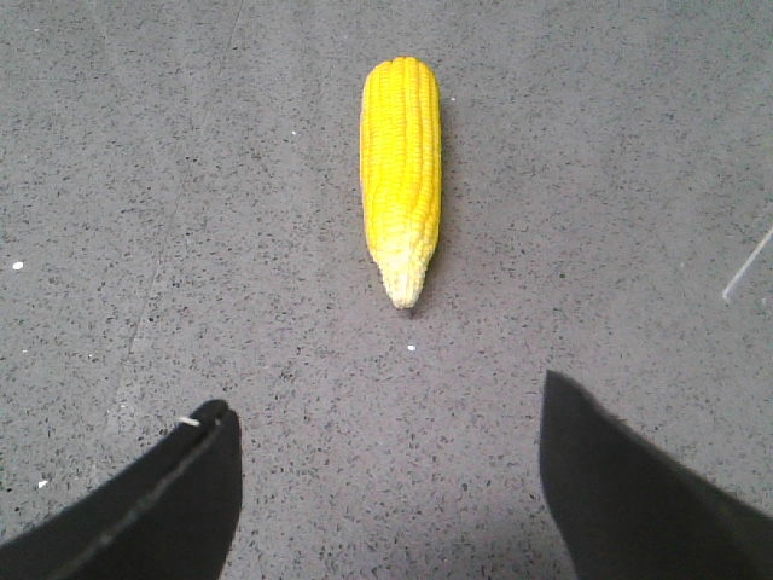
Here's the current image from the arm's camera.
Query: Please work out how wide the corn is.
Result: Looks like 4.5 centimetres.
